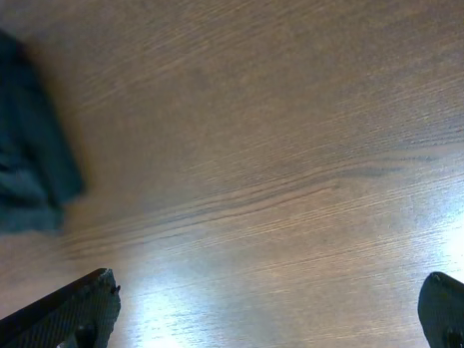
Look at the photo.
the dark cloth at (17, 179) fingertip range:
44.1cm
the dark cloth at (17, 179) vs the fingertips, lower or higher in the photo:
higher
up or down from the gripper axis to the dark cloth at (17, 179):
down
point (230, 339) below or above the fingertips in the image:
below
